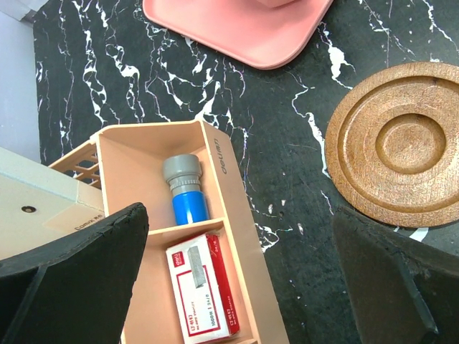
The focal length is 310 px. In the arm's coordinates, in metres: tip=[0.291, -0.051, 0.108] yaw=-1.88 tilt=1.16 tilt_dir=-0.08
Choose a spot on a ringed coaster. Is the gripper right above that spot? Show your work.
Ringed coaster: at (421, 135)
Where the gripper would land: (299, 225)
Error right in the image ≈ 0.086 m
Error up in the image ≈ 0.053 m
Image right, in the arm's axes = (cos(yaw), sin(yaw)) = (cos(-1.88), sin(-1.88)) = (-0.304, -0.953)
Image up, in the arm's axes = (-sin(yaw), cos(yaw)) = (0.953, -0.304)
Move = error right × image right + error up × image up = 0.086 × (-0.304, -0.953) + 0.053 × (0.953, -0.304) = (0.024, -0.098) m
Target = tip + move = (0.291, -0.051) + (0.024, -0.098) = (0.315, -0.149) m
Distance to move = √(0.024² + (-0.098)²) = 0.101 m
Lined up (within 0.02 m)? 0.101 ≥ 0.02, so no
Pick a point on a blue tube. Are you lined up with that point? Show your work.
Blue tube: at (189, 203)
Where the gripper would land: (299, 225)
Error right in the image ≈ -0.082 m
Error up in the image ≈ 0.018 m
Image right, in the arm's axes = (cos(yaw), sin(yaw)) = (cos(-1.88), sin(-1.88)) = (-0.304, -0.953)
Image up, in the arm's axes = (-sin(yaw), cos(yaw)) = (0.953, -0.304)
Move = error right × image right + error up × image up = -0.082 × (-0.304, -0.953) + 0.018 × (0.953, -0.304) = (0.042, 0.073) m
Target = tip + move = (0.291, -0.051) + (0.042, 0.073) = (0.333, 0.022) m
Distance to move = √(0.042² + 0.073²) = 0.084 m
Lined up (within 0.02 m)? 0.084 ≥ 0.02, so no
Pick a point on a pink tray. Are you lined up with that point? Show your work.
Pink tray: at (254, 32)
Where the gripper would land: (299, 225)
Error right in the image ≈ -0.032 m
Error up in the image ≈ 0.173 m
Image right, in the arm's axes = (cos(yaw), sin(yaw)) = (cos(-1.88), sin(-1.88)) = (-0.304, -0.953)
Image up, in the arm's axes = (-sin(yaw), cos(yaw)) = (0.953, -0.304)
Move = error right × image right + error up × image up = -0.032 × (-0.304, -0.953) + 0.173 × (0.953, -0.304) = (0.175, -0.022) m
Target = tip + move = (0.291, -0.051) + (0.175, -0.022) = (0.466, -0.073) m
Distance to move = √(0.175² + (-0.022)²) = 0.176 m
Lined up (within 0.02 m)? 0.176 ≥ 0.02, so no
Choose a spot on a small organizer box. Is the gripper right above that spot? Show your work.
Small organizer box: at (115, 161)
Where the gripper would land: (299, 225)
Error right in the image ≈ -0.114 m
Error up in the image ≈ 0.044 m
Image right, in the arm's axes = (cos(yaw), sin(yaw)) = (cos(-1.88), sin(-1.88)) = (-0.304, -0.953)
Image up, in the arm's axes = (-sin(yaw), cos(yaw)) = (0.953, -0.304)
Move = error right × image right + error up × image up = -0.114 × (-0.304, -0.953) + 0.044 × (0.953, -0.304) = (0.077, 0.095) m
Target = tip + move = (0.291, -0.051) + (0.077, 0.095) = (0.368, 0.044) m
Distance to move = √(0.077² + 0.095²) = 0.122 m
Lined up (within 0.02 m)? 0.122 ≥ 0.02, so no
